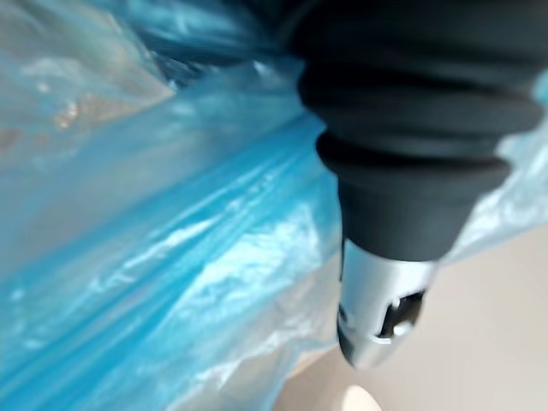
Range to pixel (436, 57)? 74 mm from the camera.
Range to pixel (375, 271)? 121 mm from the camera.
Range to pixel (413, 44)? 87 mm from the camera.
